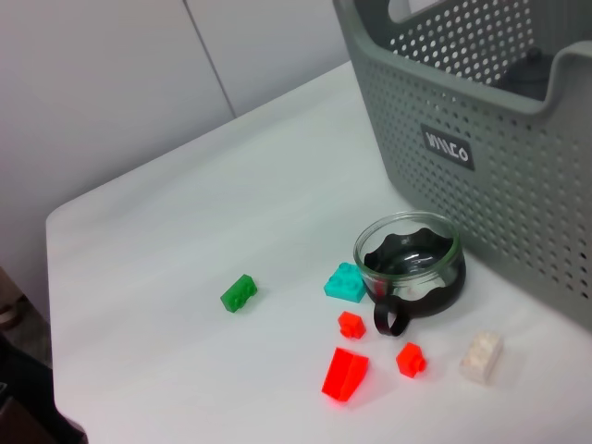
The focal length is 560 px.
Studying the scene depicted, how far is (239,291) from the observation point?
471 millimetres

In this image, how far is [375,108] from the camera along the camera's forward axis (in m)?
0.468

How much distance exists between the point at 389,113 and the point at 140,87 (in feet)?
1.466

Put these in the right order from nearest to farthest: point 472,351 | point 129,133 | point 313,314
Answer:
point 472,351
point 313,314
point 129,133

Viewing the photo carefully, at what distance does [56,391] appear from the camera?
1.557 ft

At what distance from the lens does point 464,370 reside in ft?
1.159

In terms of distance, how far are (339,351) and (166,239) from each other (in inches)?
11.56

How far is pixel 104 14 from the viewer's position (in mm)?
709

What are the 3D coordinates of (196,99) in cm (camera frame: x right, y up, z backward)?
(-15.2, 18.0, -80.9)

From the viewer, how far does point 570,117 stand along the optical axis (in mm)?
260

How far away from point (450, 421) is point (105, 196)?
55.7 cm

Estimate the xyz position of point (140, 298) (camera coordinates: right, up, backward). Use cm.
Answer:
(-15.5, -7.1, -53.9)

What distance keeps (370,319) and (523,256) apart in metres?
0.119

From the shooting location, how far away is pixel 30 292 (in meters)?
0.825

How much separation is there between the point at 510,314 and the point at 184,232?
1.160 feet

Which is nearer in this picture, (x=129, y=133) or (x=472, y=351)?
(x=472, y=351)

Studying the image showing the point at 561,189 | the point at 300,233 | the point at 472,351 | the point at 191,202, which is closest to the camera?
the point at 561,189

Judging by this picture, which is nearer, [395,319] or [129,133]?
[395,319]

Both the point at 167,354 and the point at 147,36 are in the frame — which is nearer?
the point at 167,354

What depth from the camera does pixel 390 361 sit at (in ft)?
1.262

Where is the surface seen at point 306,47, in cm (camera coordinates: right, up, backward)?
(0.7, 26.3, -83.7)

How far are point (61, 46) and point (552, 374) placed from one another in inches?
25.86

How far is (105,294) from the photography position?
564 millimetres
